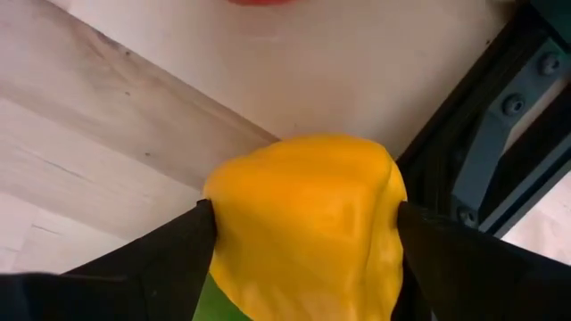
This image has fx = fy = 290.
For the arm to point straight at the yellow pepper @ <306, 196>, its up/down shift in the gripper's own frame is 1.3 centimetres up.
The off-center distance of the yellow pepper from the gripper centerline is 0.4 centimetres left.
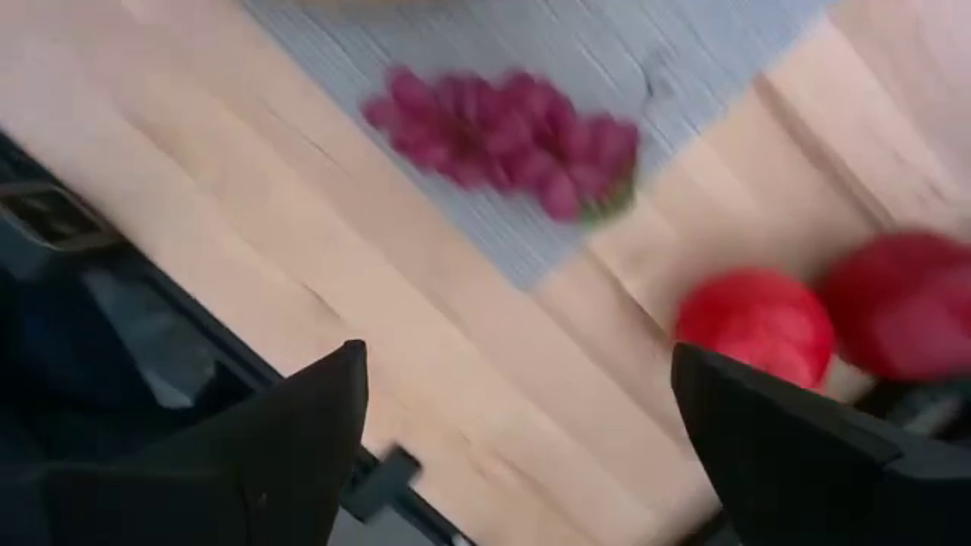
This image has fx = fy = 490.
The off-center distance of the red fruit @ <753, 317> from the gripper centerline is 12.6 centimetres right.
